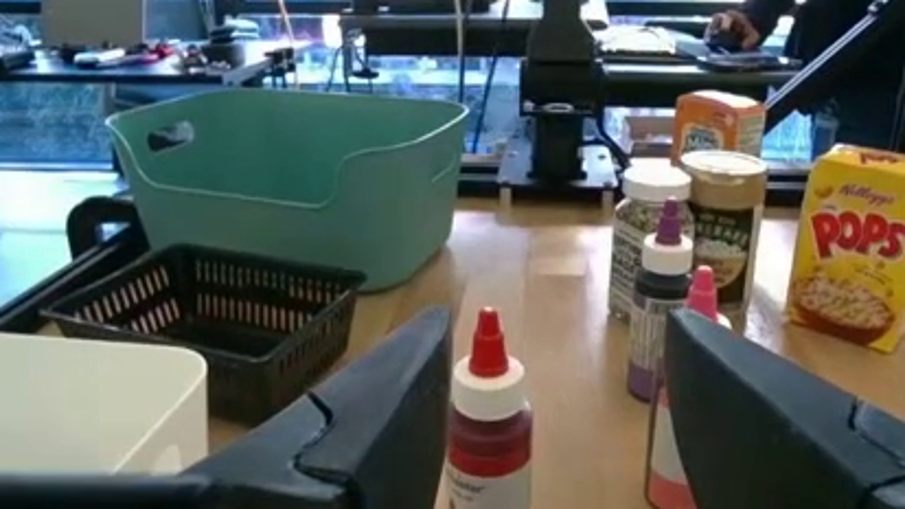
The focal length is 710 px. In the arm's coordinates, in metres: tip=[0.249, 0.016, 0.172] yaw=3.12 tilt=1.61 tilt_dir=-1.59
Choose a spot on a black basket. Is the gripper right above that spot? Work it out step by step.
Black basket: at (257, 310)
Going straight down, the gripper lands: below the picture
Gap right in the picture ≈ -0.167 m
Gap up in the picture ≈ 0.340 m
Picture right, in the arm's axes = (cos(yaw), sin(yaw)) = (cos(3.12), sin(3.12)) = (-1.000, 0.022)
Picture up, in the arm's axes = (-sin(yaw), cos(yaw)) = (-0.022, -1.000)
Move = gap right × picture right + gap up × picture up = -0.167 × (-1.000, 0.022) + 0.340 × (-0.022, -1.000) = (0.160, -0.344) m
Goal = tip + move = (0.249, 0.016) + (0.160, -0.344) = (0.409, -0.328) m
Distance to move = √(0.160² + (-0.344)²) = 0.379 m
Lined up (within 0.02 m)? 0.379 ≥ 0.02, so no
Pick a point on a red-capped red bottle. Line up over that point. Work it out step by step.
Red-capped red bottle: at (491, 415)
Going straight down, the gripper lands: below the picture
Gap right in the picture ≈ -0.009 m
Gap up in the picture ≈ 0.131 m
Picture right, in the arm's axes = (cos(yaw), sin(yaw)) = (cos(3.12), sin(3.12)) = (-1.000, 0.022)
Picture up, in the arm's axes = (-sin(yaw), cos(yaw)) = (-0.022, -1.000)
Move = gap right × picture right + gap up × picture up = -0.009 × (-1.000, 0.022) + 0.131 × (-0.022, -1.000) = (0.006, -0.131) m
Goal = tip + move = (0.249, 0.016) + (0.006, -0.131) = (0.255, -0.115) m
Distance to move = √(0.006² + (-0.131)²) = 0.131 m
Lined up before moving (within 0.02 m)? 0.131 ≥ 0.02, so no
